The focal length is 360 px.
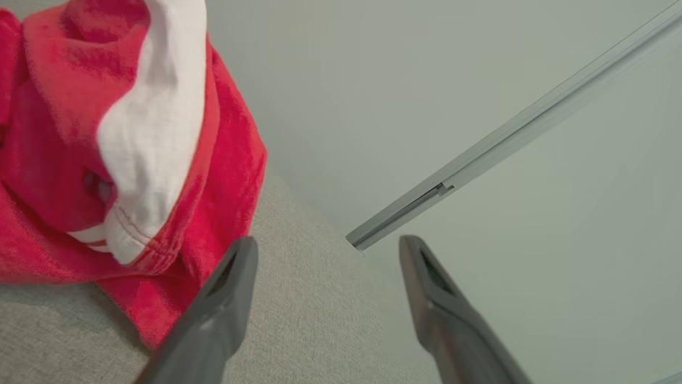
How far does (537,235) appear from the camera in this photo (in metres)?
0.84

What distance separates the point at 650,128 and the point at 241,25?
2.719ft

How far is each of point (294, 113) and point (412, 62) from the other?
23.8 centimetres

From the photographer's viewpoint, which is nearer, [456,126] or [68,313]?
[68,313]

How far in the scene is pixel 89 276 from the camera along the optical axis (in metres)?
0.15

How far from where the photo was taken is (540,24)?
64.5 cm

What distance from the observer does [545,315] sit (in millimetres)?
952

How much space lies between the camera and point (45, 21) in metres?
0.17

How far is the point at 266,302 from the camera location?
266mm

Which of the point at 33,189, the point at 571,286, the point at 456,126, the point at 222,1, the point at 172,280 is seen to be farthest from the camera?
the point at 571,286

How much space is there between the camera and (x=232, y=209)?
0.19 m

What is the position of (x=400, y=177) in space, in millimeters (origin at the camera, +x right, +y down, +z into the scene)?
(128, -29, 773)

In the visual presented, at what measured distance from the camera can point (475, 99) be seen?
0.70 meters

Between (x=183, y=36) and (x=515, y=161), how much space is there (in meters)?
0.76

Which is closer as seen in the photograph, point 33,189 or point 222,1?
point 33,189

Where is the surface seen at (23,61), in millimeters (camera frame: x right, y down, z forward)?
(-134, -56, 148)

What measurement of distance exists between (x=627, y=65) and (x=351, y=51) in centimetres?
52.1

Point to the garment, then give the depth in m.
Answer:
(54, 133), 0.136 m
